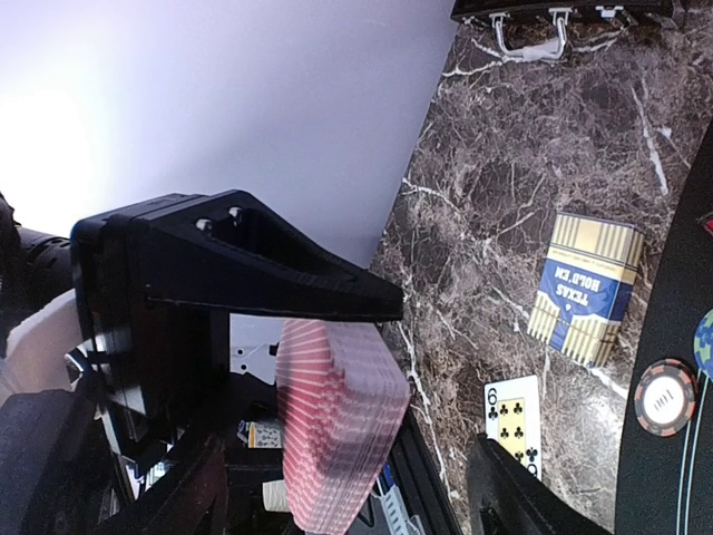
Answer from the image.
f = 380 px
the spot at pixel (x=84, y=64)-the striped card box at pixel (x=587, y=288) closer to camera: striped card box at pixel (x=587, y=288)
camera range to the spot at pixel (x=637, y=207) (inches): 7.6
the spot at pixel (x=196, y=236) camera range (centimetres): 9.6
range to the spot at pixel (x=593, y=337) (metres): 0.197
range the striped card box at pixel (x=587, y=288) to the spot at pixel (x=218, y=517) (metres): 0.229
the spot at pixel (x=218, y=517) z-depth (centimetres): 8.2
